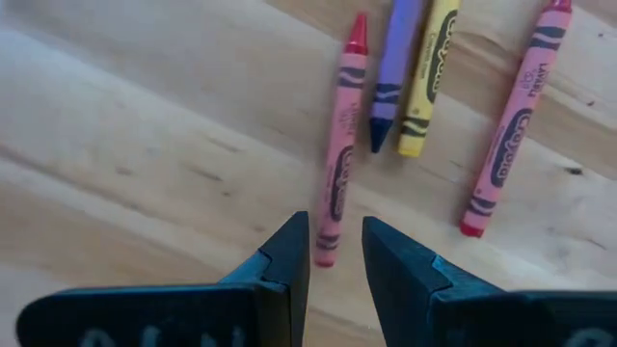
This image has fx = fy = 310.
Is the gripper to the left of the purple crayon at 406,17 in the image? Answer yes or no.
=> yes
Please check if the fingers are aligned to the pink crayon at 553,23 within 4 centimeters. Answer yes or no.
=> no
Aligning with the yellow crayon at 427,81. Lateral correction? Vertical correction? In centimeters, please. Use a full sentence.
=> Depth aside, aligning with the yellow crayon at 427,81 needs a move of 2.7 centimeters to the right and 4.8 centimeters up.
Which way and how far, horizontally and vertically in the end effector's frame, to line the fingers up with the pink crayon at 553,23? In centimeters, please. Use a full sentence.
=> In the gripper's frame, pointing the fingers straight at the pink crayon at 553,23 calls for a shift of 6.8 centimeters to the right and 6.6 centimeters up.
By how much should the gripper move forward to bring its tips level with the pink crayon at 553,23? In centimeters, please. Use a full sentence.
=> The approach-axis offset between the TCP and the pink crayon at 553,23 is 1.7 centimeters.
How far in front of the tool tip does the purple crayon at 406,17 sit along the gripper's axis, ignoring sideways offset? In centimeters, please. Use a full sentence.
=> The forward offset of the purple crayon at 406,17 from the gripper's fingertips along the tool axis is 1.7 centimeters.
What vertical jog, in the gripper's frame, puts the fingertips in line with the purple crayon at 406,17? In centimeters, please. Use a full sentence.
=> In the wrist camera image, the vertical offset of the purple crayon at 406,17 from the gripper's pointing line is 6.8 centimeters up.
